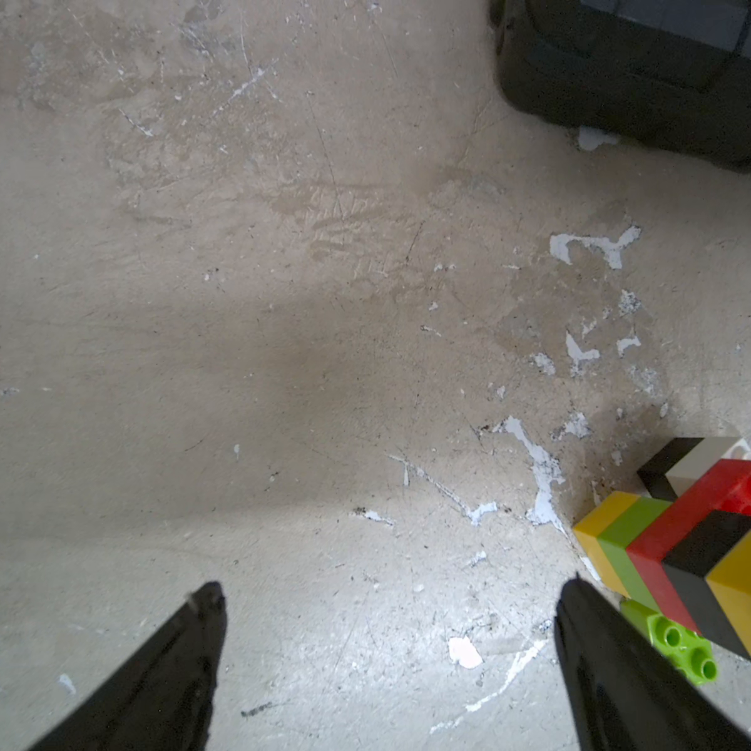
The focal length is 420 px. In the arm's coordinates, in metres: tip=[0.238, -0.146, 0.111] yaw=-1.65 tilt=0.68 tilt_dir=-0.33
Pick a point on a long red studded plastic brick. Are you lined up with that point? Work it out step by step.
Long red studded plastic brick: at (737, 489)
Spot straight below the gripper: (358, 528)
Error right in the picture ≈ 0.143 m
Error up in the picture ≈ 0.018 m
Picture right, in the arm's axes = (cos(yaw), sin(yaw)) = (cos(-1.65), sin(-1.65)) = (-0.079, -0.997)
Picture up, in the arm's axes = (-sin(yaw), cos(yaw)) = (0.997, -0.079)
Move = error right × picture right + error up × picture up = 0.143 × (-0.079, -0.997) + 0.018 × (0.997, -0.079) = (0.007, -0.144) m
Target = tip + move = (0.238, -0.146) + (0.007, -0.144) = (0.245, -0.290) m
Distance to move = √(0.007² + (-0.144)²) = 0.144 m
Lined up (within 0.02 m)? 0.144 ≥ 0.02, so no
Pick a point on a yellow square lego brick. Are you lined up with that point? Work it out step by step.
Yellow square lego brick: at (737, 580)
Spot straight below the gripper: (358, 528)
Error right in the picture ≈ 0.108 m
Error up in the picture ≈ -0.004 m
Picture right, in the arm's axes = (cos(yaw), sin(yaw)) = (cos(-1.65), sin(-1.65)) = (-0.079, -0.997)
Picture up, in the arm's axes = (-sin(yaw), cos(yaw)) = (0.997, -0.079)
Move = error right × picture right + error up × picture up = 0.108 × (-0.079, -0.997) + (-0.004) × (0.997, -0.079) = (-0.013, -0.107) m
Target = tip + move = (0.238, -0.146) + (-0.013, -0.107) = (0.225, -0.253) m
Distance to move = √((-0.013)² + (-0.107)²) = 0.108 m
Lined up (within 0.02 m)? 0.108 ≥ 0.02, so no
